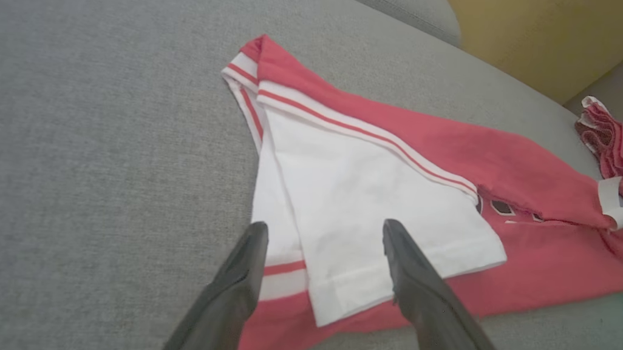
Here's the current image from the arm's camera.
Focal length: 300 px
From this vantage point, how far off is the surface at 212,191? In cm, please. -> Roughly 15.7cm from the viewpoint.
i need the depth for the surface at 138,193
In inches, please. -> Close to 5.6in.
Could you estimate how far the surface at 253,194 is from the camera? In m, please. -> Its depth is about 0.165m.
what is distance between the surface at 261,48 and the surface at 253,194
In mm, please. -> About 103mm apart.
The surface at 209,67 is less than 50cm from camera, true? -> yes
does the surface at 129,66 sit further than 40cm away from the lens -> no
